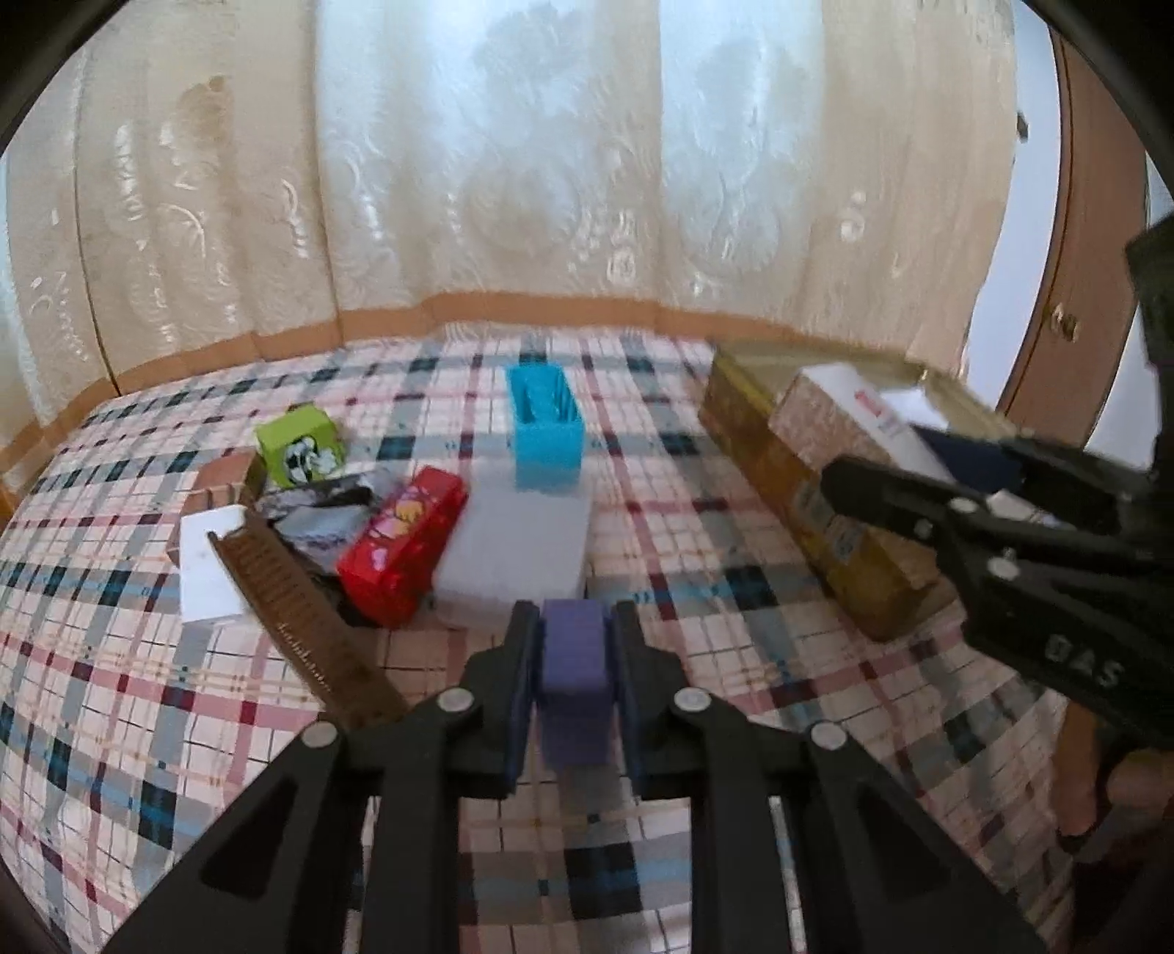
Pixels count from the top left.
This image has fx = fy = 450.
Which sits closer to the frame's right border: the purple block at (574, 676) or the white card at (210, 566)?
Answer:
The purple block
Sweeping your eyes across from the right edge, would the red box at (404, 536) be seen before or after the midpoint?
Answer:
After
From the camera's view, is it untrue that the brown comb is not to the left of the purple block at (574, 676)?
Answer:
Yes
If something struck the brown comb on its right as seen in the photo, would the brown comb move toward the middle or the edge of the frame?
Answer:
The edge
